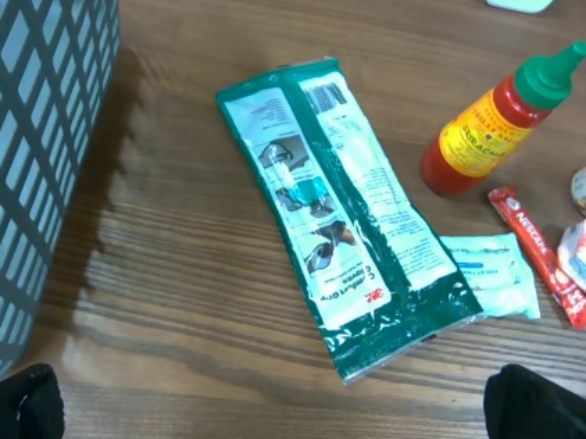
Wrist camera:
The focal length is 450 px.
[INFO] the pouch distance from viewpoint: 40cm.
[INFO] L/R of the pouch w.r.t. gripper: Right.
